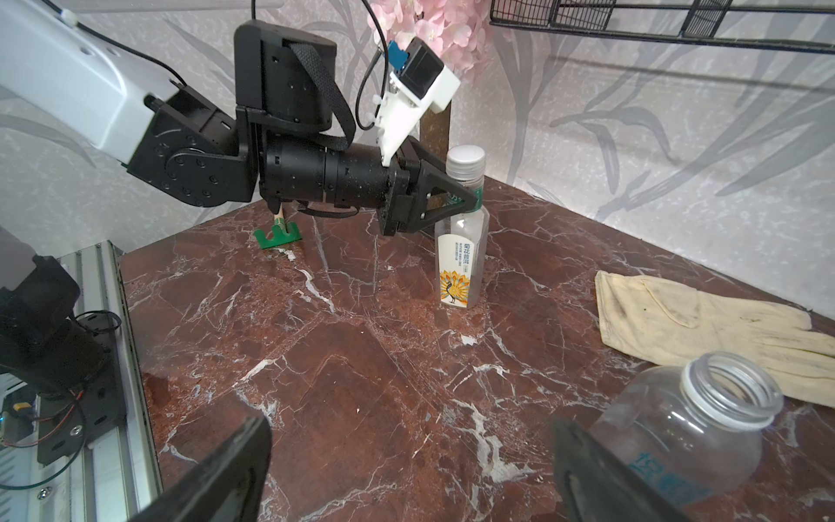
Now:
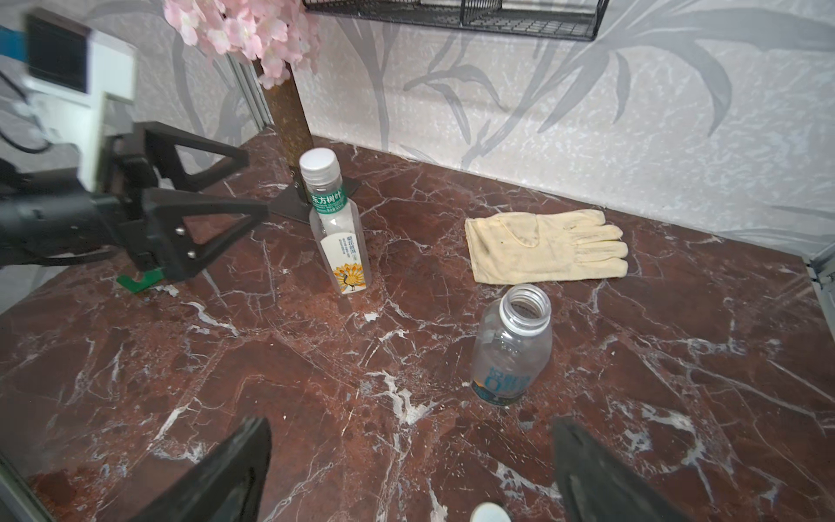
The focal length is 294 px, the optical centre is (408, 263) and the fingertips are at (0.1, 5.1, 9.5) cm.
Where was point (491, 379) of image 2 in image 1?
[636, 471]
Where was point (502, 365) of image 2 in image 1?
[661, 456]
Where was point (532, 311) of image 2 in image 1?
[739, 395]
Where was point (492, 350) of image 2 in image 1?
[650, 430]
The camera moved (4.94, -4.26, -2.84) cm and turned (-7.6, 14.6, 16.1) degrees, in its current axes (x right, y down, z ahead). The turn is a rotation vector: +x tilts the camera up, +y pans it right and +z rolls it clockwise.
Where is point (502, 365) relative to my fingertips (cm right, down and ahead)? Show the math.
In image 1: (661, 456)
Lens distortion: small
Without the rotation = (661, 456) rotated by (7.6, -14.6, -16.1) degrees = (571, 328)
Shift in x = 571 − 502 = 69 px
Pixels from centre = 571 − 408 = 163 px
Depth = (focal length × move right − pixels from centre × move ahead) / shift = (294 × 4.94 − 163 × (-2.84)) / 69 = (1452.36 − (-462.92)) / 69 = 1915.28 / 69 = 27.8 cm
Right of the camera ≈ 8.9 cm
Down from the camera ≈ 9.0 cm
Offset = (right, down, depth) − fingertips = (8.9, 9.0, 27.8) − (0.1, 5.1, 9.5) = (8.8, 3.9, 18.3) cm
Would closing now pinch that exact spot? no
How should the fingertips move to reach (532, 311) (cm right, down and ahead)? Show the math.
In image 1: (739, 395)
Lens distortion: small
Without the rotation = (739, 395) rotated by (7.6, -14.6, -16.1) degrees = (612, 265)
Shift in x = 612 − 532 = 80 px
Pixels from centre = 612 − 408 = 204 px
Depth = (focal length × move right − pixels from centre × move ahead) / shift = (294 × 4.94 − 204 × (-2.84)) / 80 = (1452.36 − (-579.36)) / 80 = 2031.72 / 80 = 25.4 cm
Right of the camera ≈ 10.7 cm
Down from the camera ≈ 3.9 cm
Offset = (right, down, depth) − fingertips = (10.7, 3.9, 25.4) − (0.1, 5.1, 9.5) = (10.6, -1.2, 15.9) cm
Would closing now pinch that exact spot? no
